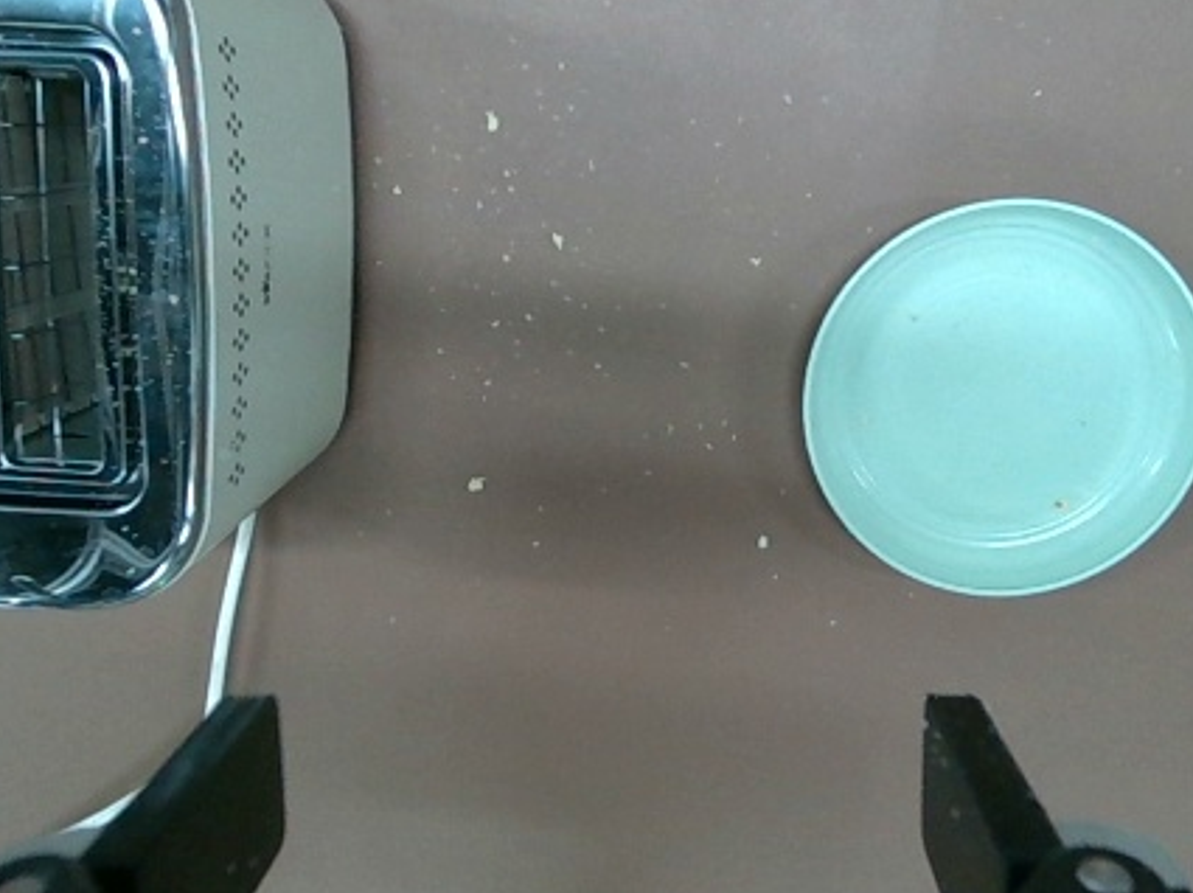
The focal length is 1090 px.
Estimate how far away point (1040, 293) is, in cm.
53.2
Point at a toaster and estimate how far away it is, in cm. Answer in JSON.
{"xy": [138, 85], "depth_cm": 35.1}
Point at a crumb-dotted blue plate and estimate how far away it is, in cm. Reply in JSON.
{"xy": [1011, 372], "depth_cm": 54.0}
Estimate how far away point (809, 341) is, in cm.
54.5
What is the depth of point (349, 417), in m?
0.560
